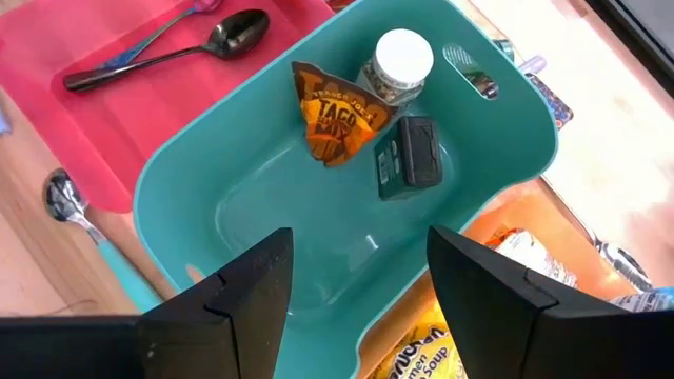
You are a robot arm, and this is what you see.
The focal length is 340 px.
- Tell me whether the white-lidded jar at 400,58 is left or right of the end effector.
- Right.
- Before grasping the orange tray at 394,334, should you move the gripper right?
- Yep.
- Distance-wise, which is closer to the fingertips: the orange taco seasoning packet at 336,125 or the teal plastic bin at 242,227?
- The orange taco seasoning packet.
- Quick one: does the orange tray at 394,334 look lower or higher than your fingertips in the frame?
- Lower.
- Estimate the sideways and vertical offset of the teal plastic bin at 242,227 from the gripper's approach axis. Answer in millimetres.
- Left 97 mm, down 92 mm.
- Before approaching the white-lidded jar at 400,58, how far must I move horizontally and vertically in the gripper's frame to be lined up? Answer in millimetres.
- Right 38 mm, up 56 mm.
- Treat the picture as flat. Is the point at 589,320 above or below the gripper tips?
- Below.
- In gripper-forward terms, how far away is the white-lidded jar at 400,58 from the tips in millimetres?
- Approx. 179 mm.
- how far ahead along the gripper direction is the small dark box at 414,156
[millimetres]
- Approx. 167 mm.
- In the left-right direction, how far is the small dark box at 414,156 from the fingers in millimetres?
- Right 52 mm.
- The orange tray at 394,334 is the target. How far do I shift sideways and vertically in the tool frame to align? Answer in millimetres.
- Right 35 mm, down 142 mm.
